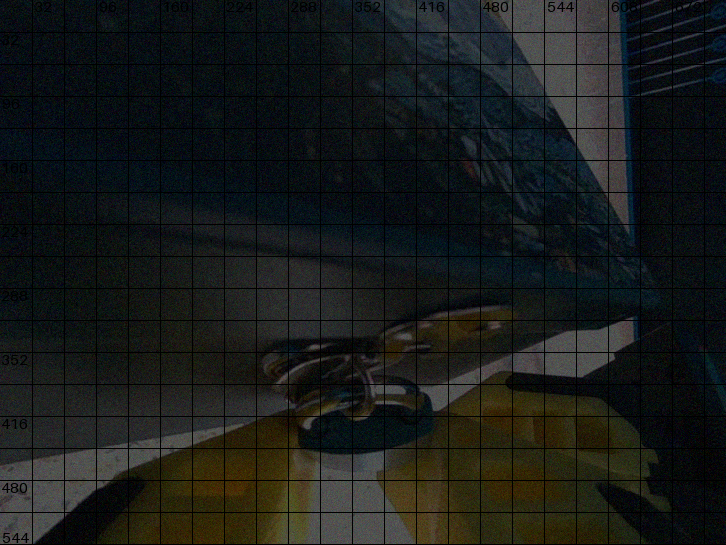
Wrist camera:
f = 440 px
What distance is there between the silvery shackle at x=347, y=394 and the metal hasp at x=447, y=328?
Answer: About 2.0 cm.
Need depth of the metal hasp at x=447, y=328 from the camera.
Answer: About 6.6 cm from the camera.
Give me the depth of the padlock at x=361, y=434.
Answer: I'd estimate 7.9 cm.
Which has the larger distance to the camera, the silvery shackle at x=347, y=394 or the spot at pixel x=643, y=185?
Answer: My answer is the spot at pixel x=643, y=185.
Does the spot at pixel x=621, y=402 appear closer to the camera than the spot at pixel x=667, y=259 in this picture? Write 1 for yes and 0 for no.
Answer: 1
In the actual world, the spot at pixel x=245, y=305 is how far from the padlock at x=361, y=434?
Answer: Straight line: 4.3 cm.
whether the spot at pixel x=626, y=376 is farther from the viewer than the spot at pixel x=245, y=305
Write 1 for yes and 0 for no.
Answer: 1
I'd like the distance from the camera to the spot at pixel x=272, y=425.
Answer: About 8.1 cm.
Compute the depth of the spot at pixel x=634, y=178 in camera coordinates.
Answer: Somewhere near 60.5 cm.
